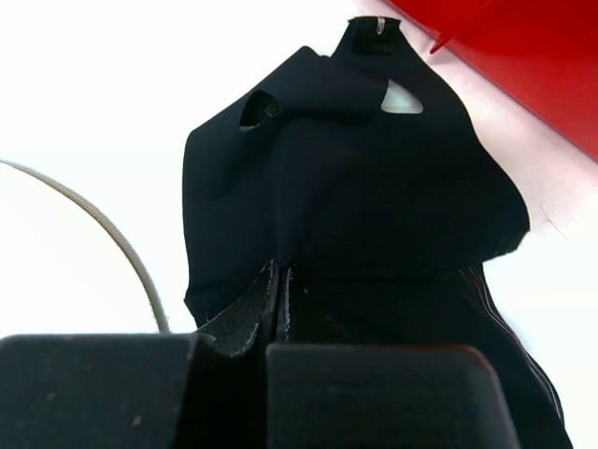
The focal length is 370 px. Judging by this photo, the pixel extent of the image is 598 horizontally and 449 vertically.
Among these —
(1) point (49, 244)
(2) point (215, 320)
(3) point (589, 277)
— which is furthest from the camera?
(3) point (589, 277)

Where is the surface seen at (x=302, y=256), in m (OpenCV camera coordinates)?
(0.002, 0.012, 0.150)

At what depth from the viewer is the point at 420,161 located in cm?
15.5

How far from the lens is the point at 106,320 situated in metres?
0.14

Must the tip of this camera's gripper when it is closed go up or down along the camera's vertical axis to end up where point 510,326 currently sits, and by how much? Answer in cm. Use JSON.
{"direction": "down", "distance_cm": 2.9}

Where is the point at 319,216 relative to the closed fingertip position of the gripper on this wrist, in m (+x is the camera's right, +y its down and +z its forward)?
(0.015, -0.022, 0.002)

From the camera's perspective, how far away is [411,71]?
6.14 inches

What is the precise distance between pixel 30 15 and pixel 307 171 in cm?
12.0

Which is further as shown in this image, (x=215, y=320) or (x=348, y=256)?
(x=348, y=256)

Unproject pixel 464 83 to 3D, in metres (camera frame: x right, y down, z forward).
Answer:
(0.074, -0.063, 0.161)

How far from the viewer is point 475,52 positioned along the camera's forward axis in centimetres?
14.5

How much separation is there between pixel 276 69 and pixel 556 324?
0.17 m

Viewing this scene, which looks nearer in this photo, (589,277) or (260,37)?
(260,37)

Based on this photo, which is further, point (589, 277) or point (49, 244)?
point (589, 277)

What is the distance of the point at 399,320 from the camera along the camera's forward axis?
0.16 m

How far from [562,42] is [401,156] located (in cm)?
6.3

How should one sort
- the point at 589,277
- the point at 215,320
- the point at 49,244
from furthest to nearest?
the point at 589,277 > the point at 49,244 > the point at 215,320

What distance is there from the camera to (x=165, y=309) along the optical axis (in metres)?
0.15

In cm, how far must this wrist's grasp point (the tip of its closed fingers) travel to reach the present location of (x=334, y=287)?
2.5

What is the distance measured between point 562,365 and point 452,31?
0.16 meters

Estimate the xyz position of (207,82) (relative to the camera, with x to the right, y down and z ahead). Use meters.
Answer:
(-0.036, -0.058, 0.146)

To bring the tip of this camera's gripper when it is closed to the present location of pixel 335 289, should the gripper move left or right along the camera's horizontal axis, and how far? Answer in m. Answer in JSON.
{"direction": "right", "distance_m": 0.022}

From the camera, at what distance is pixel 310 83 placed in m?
0.15

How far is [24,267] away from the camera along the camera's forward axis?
14.1 centimetres

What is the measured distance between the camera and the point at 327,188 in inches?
5.92

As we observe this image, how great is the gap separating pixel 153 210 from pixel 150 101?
43 mm

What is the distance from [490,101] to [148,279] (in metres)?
0.17
